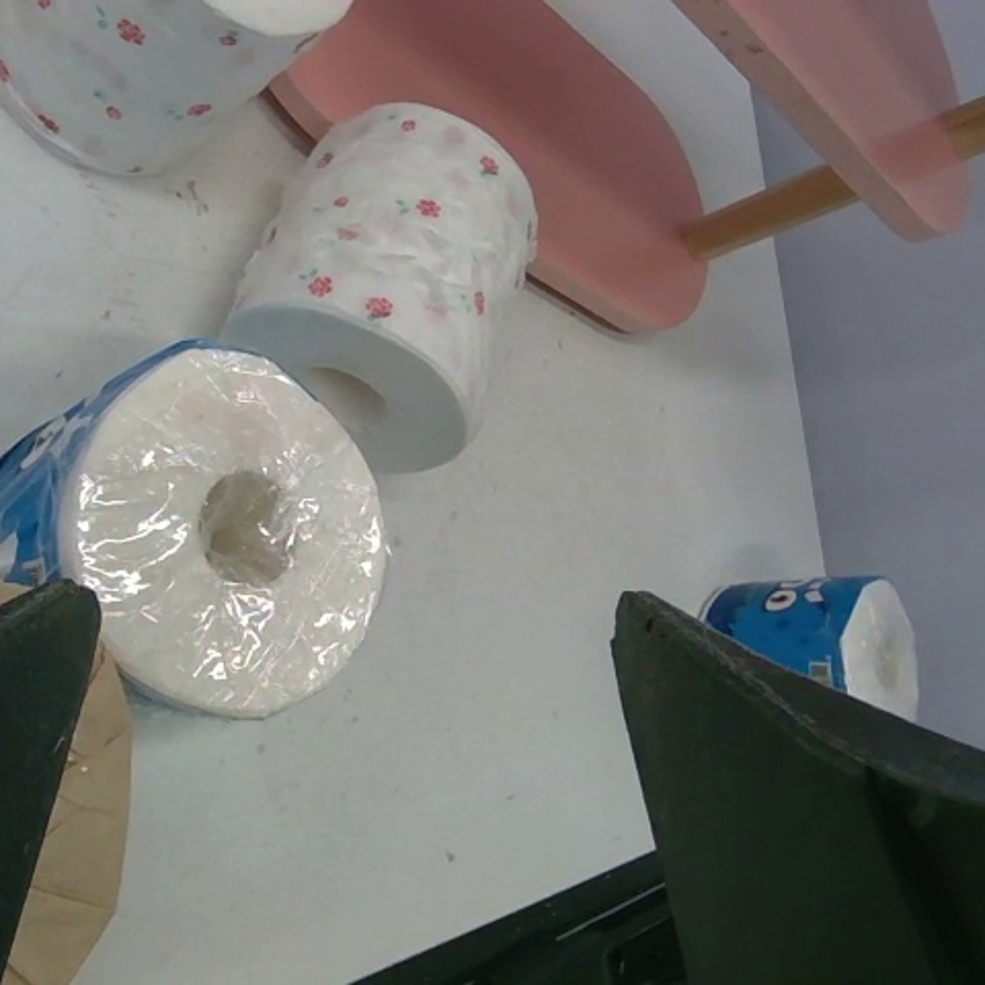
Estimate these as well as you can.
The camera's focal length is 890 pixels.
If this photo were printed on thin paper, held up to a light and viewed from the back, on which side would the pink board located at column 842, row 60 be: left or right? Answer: left
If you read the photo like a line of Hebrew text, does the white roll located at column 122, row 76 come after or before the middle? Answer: after
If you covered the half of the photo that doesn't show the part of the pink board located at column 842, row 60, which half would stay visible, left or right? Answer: right
